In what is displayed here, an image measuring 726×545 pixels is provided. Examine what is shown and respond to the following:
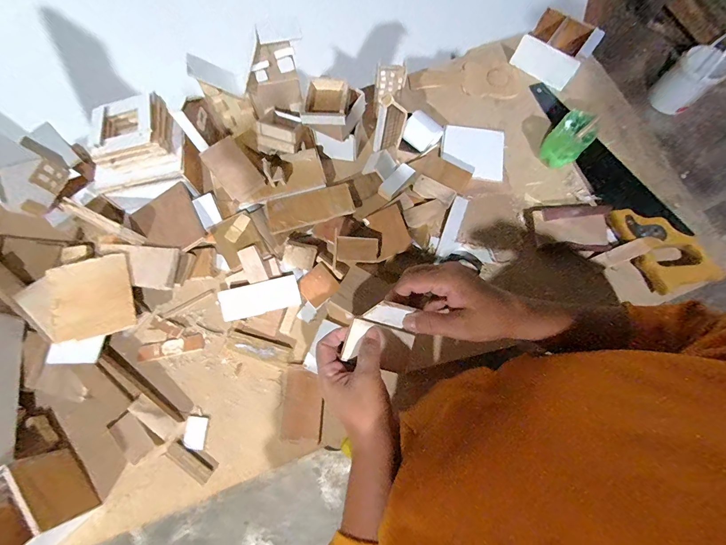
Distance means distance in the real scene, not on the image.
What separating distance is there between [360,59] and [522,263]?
752mm

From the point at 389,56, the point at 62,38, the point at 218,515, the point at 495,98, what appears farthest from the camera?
the point at 218,515

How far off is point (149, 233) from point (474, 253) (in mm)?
485

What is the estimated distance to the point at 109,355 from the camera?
1.518 ft

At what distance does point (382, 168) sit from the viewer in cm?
53.5

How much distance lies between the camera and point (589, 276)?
0.491m

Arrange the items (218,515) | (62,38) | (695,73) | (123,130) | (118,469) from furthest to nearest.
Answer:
1. (695,73)
2. (218,515)
3. (62,38)
4. (123,130)
5. (118,469)

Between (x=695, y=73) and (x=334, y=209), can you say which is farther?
(x=695, y=73)

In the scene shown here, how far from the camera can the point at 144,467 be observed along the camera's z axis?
0.415 metres

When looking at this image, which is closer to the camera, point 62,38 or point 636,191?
point 636,191

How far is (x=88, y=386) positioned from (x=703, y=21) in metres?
2.833

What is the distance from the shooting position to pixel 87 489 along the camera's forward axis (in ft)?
1.347

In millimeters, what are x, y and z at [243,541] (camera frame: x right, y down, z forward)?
(-411, 928, 1121)

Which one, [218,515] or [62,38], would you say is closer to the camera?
[62,38]

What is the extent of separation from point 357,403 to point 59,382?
1.410 ft

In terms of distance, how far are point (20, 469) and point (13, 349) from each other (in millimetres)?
162

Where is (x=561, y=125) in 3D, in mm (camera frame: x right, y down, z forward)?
(308, -228, 504)

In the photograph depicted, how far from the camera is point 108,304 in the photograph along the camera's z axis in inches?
17.21

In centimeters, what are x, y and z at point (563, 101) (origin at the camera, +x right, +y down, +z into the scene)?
(36.7, -31.3, 59.5)

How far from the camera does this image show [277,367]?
45.2 cm

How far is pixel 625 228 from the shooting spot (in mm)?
494

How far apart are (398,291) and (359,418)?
0.128 meters

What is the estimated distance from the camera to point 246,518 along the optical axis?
114.5 cm
